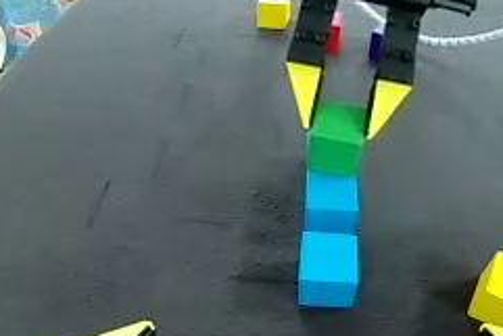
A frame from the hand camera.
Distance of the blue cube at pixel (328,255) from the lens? The depth is 22.6 cm.
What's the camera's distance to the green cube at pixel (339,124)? It's about 25.1 cm away.
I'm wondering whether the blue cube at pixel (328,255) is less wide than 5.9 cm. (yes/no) yes
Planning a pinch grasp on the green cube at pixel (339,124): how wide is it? That'd be about 3.0 cm.
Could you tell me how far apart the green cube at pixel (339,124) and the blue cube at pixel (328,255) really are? Around 7.5 cm, point to point.
